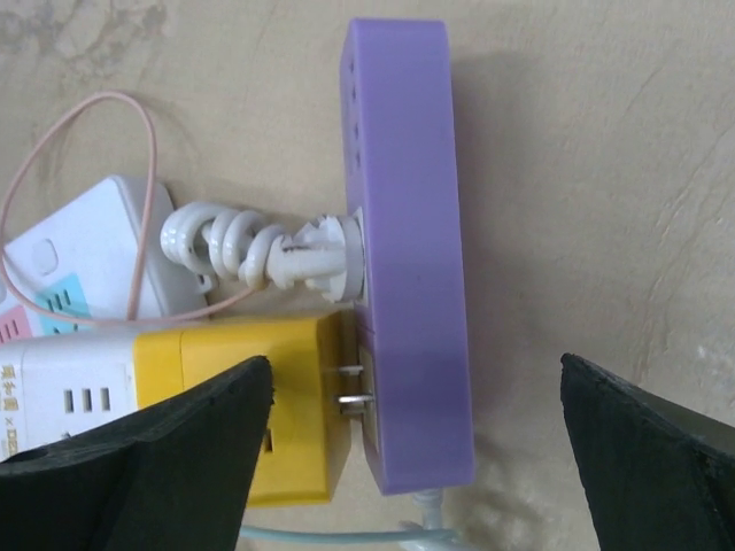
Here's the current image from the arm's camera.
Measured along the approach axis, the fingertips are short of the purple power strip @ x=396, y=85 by 7 cm.
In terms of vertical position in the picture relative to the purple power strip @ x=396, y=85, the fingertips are further down.
